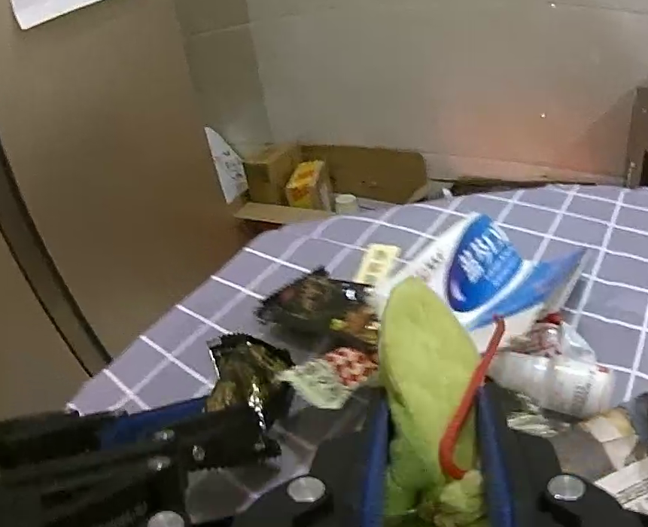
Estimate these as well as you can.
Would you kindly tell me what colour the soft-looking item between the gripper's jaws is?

It is light green.

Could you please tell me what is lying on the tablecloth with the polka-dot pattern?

The tablecloth actually has a grid of pale lines rather than polka dots, and various wrappers and packages are lying on it.

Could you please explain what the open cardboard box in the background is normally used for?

A cardboard box is normally used for storing or carrying things.

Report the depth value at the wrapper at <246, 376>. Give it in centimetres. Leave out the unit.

19.0

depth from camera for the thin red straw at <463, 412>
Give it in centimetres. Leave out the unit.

10.6

